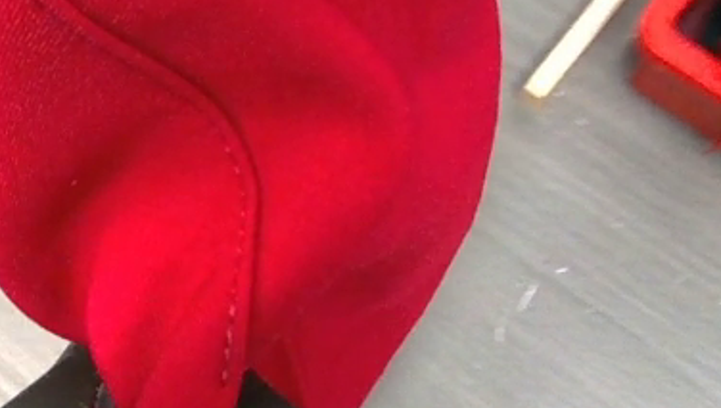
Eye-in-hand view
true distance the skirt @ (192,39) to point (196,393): 0.04 metres
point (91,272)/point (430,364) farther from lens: point (430,364)
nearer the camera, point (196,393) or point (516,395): point (196,393)
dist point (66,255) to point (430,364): 0.40 metres
